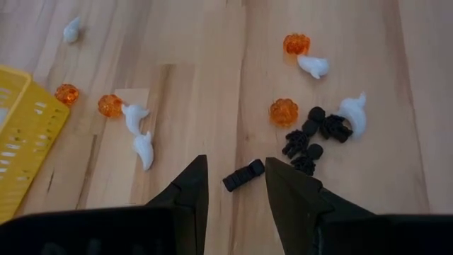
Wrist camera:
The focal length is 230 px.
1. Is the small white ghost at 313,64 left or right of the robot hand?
right
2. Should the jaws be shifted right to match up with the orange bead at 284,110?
Yes.
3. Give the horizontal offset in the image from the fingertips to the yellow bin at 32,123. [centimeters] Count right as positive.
-18.8
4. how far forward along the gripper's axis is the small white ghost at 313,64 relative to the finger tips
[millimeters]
101
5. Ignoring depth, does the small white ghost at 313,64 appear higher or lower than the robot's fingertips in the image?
Higher.
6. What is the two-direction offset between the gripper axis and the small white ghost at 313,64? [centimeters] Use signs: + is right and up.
(6.1, 4.1)
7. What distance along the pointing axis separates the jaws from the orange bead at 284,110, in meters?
0.084
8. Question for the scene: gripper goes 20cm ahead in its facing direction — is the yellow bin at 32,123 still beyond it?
No.
